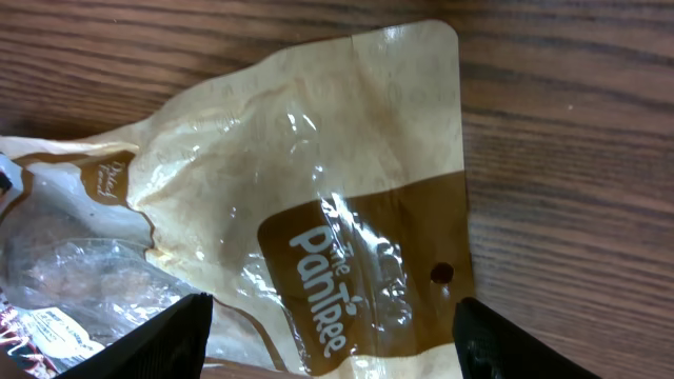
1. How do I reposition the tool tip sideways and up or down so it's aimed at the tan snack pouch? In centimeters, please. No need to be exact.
Left 1cm, up 3cm
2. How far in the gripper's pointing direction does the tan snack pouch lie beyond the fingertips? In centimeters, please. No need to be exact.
About 3cm
